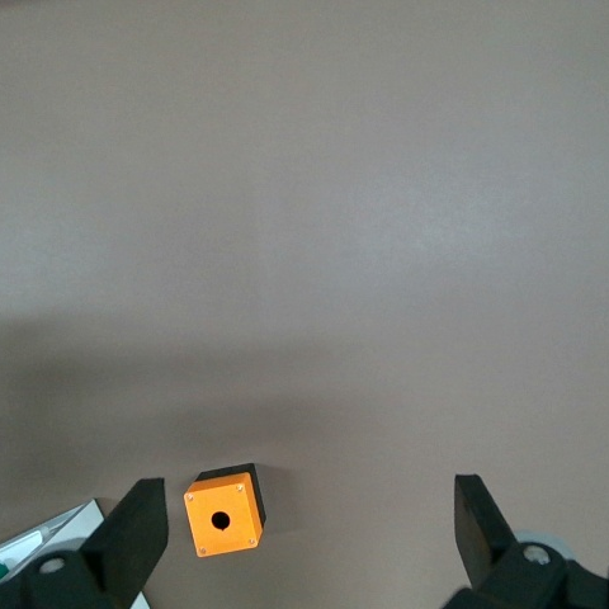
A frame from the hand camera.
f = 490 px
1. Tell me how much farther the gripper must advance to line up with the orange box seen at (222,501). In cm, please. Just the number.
37.4
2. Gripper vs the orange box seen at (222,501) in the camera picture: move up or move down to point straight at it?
down
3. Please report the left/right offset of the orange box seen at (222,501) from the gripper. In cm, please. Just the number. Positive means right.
-12.3
